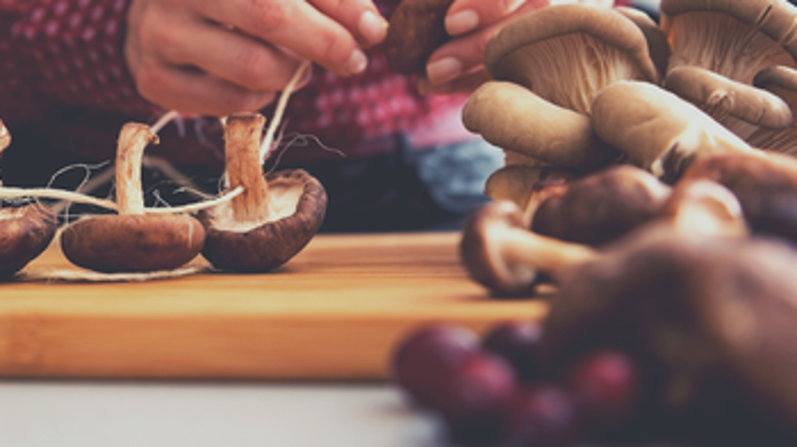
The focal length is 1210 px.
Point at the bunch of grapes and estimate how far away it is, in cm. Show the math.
Position in the image: (515, 388)
Edge pixels: (392, 366), (641, 413)
Apparent size = √((641 - 392)² + (413 - 366)²) = 253 px
True size ≈ 6.3 cm
Depth = focal length · true size / apparent size = 1210 · 6.3 / 253 = 30.1 cm
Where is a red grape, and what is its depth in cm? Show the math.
Position in the image: (477, 400)
Edge pixels: (463, 443), (490, 356)
Apparent size = √((490 - 463)² + (443 - 356)²) = 91 px
True size ≈ 2.2 cm
Depth = focal length · true size / apparent size = 1210 · 2.2 / 91 = 29.3 cm
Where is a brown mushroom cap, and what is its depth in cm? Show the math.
Position in the image: (570, 53)
Edge pixels: (486, 53), (647, 53)
Apparent size = 647 - 486 = 161 px
True size ≈ 6.3 cm
Depth = focal length · true size / apparent size = 1210 · 6.3 / 161 = 47.3 cm
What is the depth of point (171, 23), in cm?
58.1
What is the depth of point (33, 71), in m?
0.663
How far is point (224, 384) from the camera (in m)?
0.370
